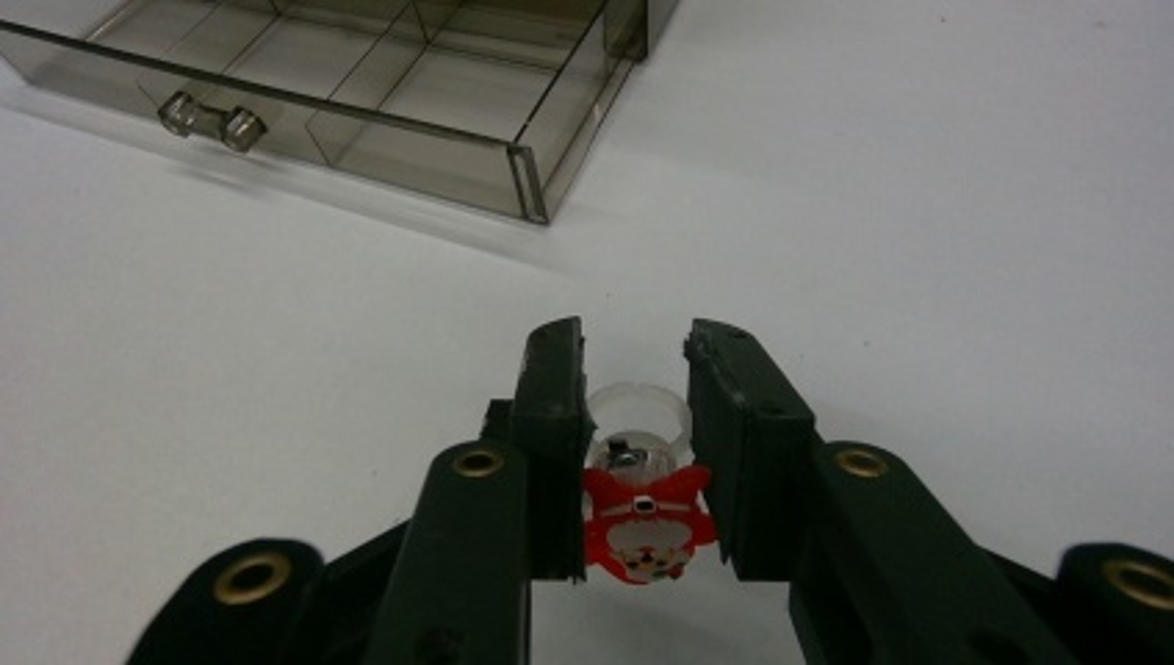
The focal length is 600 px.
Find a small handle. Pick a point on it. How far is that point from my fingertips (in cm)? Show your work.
Where the fingertips would meet: pixel (633, 367), depth ≈ 11.2 cm
Small handle: pixel (189, 117), depth ≈ 19.3 cm
Ahead = object depth - fingertip depth = 19.3 - 11.2 = 8.1 cm
Right of the fingertips ≈ -13.7 cm
Down from the fingertips ≈ -7.6 cm
Distance = sqrt(ahead^2 + right^2 + down^2) = sqrt(8.1^2 + (-13.7)^2 + (-7.6)^2) = 17.6 cm
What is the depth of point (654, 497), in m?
0.08
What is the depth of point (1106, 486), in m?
0.13
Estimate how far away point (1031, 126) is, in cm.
18.5
